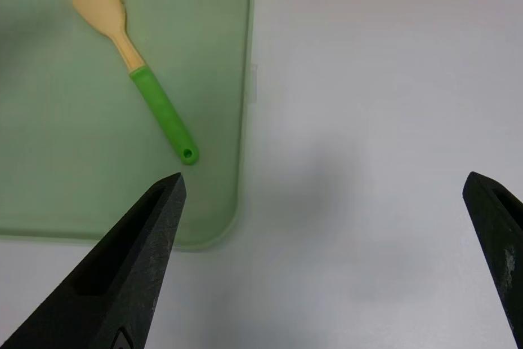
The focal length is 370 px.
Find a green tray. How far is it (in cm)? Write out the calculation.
Pixel: (49, 148)
Endpoints: (90, 27), (90, 240)
Size in the image = 240 - 27 = 213 px
Actual size: about 16.8 cm
Depth = focal length * actual size / size in the image = 370 * 16.8 / 213 = 29.2 cm
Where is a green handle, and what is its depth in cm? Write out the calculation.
Pixel: (142, 75)
Endpoints: (137, 68), (194, 162)
Size in the image = sqrt((194 - 137)^2 + (162 - 68)^2) = 110 px
Actual size: about 8.0 cm
Depth = focal length * actual size / size in the image = 370 * 8.0 / 110 = 26.9 cm
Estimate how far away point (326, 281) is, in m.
0.257
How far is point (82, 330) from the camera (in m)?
0.062
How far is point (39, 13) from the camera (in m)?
0.291
